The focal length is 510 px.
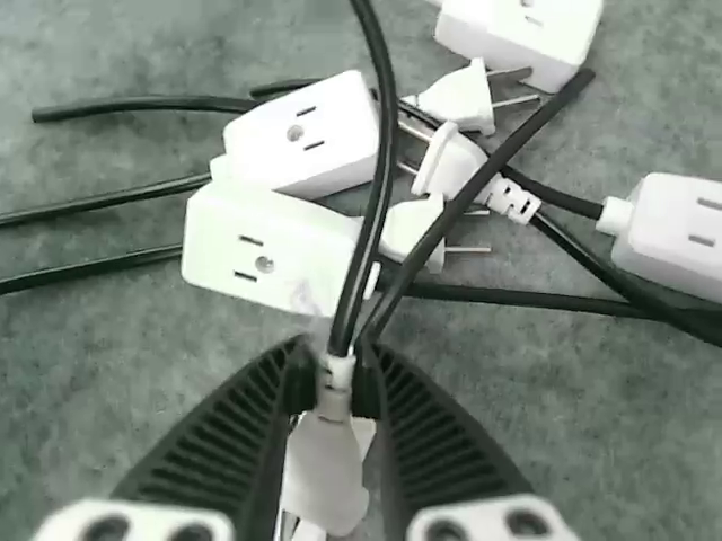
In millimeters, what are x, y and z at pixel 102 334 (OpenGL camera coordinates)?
(-83, -22, -167)

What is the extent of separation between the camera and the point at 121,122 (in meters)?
0.187

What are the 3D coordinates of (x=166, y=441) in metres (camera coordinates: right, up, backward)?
(-0.033, -0.031, -0.090)

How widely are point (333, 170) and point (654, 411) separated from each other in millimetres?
118

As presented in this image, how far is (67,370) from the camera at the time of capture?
16.5cm

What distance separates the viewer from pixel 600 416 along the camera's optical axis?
0.496 ft

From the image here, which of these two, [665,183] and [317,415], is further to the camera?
[665,183]

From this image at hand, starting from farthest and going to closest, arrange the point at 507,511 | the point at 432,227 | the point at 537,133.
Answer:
1. the point at 537,133
2. the point at 432,227
3. the point at 507,511

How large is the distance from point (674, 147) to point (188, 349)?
0.560ft

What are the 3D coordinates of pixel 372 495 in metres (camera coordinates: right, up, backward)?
(0.005, -0.064, -0.143)

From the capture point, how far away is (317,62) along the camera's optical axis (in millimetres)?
187

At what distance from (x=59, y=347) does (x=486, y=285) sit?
140mm

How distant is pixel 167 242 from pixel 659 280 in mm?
155

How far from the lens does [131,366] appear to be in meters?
0.164

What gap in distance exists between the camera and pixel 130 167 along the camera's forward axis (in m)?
0.182

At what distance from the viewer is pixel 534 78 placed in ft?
0.573

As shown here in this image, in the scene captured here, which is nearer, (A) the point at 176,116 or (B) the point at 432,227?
(B) the point at 432,227

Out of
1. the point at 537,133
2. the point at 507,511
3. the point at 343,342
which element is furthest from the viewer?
the point at 537,133

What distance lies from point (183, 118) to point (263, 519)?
5.74 inches

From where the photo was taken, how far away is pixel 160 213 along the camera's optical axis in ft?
0.576

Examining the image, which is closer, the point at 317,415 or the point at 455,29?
the point at 317,415

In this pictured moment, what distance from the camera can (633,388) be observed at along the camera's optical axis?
15.2 centimetres

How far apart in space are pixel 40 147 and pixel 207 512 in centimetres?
16.7
